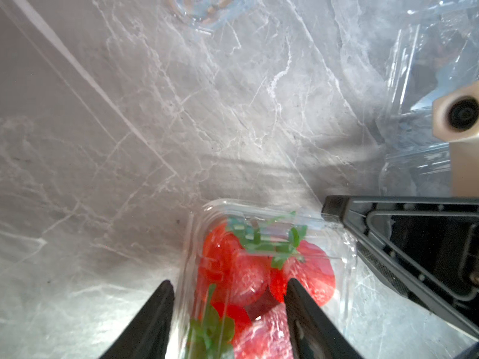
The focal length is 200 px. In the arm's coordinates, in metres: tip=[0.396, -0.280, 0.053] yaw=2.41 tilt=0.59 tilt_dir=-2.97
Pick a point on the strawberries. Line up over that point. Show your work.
Strawberries: at (242, 279)
Going straight down, the gripper lands at: (232, 290)
Gap right in the image ~ 0.002 m
Gap up in the image ~ 0.008 m
Image right, in the arm's axes = (cos(yaw), sin(yaw)) = (cos(2.41), sin(2.41)) = (-0.744, 0.668)
Image up, in the arm's axes = (-sin(yaw), cos(yaw)) = (-0.668, -0.744)
Move = gap right * image right + gap up * image up = 0.002 * (-0.744, 0.668) + 0.008 * (-0.668, -0.744) = (-0.007, -0.005) m
Goal = tip + move = (0.396, -0.280) + (-0.007, -0.005) = (0.389, -0.285) m
Distance to move = sqrt((-0.007)**2 + (-0.005)**2) = 0.009 m
Lined up before the move (within 0.02 m)? 0.009 < 0.02, so yes
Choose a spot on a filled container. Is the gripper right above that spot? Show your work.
Filled container: at (261, 206)
Going straight down, the gripper lands at: (232, 290)
Gap right in the image ~ 0.036 m
Gap up in the image ~ 0.031 m
Image right, in the arm's axes = (cos(yaw), sin(yaw)) = (cos(2.41), sin(2.41)) = (-0.744, 0.668)
Image up, in the arm's axes = (-sin(yaw), cos(yaw)) = (-0.668, -0.744)
Move = gap right * image right + gap up * image up = 0.036 * (-0.744, 0.668) + 0.031 * (-0.668, -0.744) = (-0.047, 0.001) m
Goal = tip + move = (0.396, -0.280) + (-0.047, 0.001) = (0.349, -0.279) m
Distance to move = sqrt((-0.047)**2 + 0.001**2) = 0.047 m
Lined up (within 0.02 m)? 0.047 >= 0.02, so no
